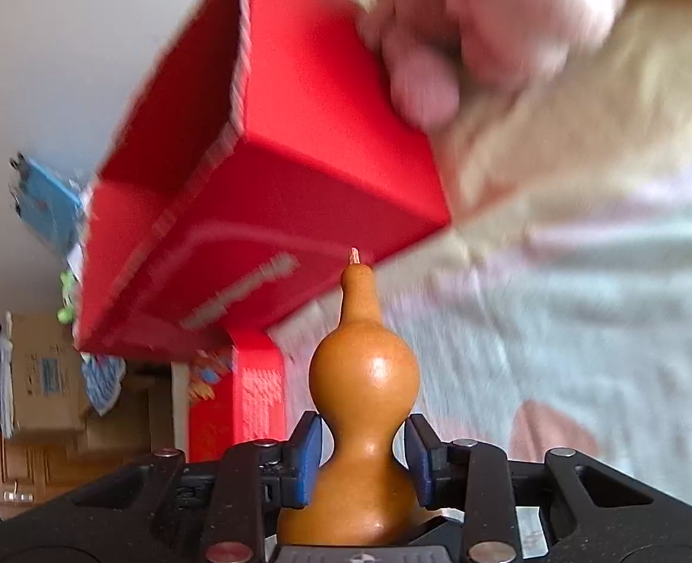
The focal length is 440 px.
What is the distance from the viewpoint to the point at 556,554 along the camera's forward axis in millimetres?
50

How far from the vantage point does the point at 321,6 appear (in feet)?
0.872

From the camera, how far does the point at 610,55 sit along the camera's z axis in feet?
0.599

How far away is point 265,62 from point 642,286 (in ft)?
0.652

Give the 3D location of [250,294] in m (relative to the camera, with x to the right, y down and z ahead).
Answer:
(-0.063, 0.008, 0.292)

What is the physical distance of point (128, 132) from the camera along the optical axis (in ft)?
1.226

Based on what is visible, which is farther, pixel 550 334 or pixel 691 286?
pixel 550 334

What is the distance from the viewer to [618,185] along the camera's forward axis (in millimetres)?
175

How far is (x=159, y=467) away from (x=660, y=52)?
0.854 ft

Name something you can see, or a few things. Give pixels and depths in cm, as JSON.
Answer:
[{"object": "pale bedspread", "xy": [665, 314], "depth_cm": 15.1}]

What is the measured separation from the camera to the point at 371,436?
0.407 feet

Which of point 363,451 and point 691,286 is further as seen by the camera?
point 691,286

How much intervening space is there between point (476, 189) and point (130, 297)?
0.220m

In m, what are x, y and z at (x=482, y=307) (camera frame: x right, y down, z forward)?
(0.069, 0.013, 0.220)

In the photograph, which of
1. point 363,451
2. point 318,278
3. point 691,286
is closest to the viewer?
point 363,451

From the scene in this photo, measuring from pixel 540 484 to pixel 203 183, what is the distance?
16.7cm

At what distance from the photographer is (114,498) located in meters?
0.068

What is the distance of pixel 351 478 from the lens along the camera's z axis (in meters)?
0.115
